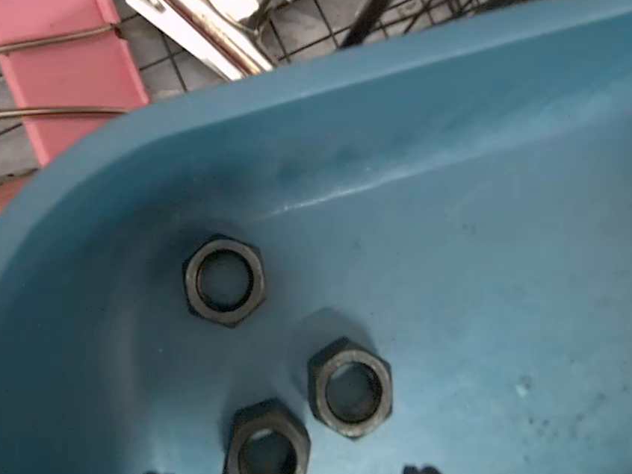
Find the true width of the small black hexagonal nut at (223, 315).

Close to 22 mm.

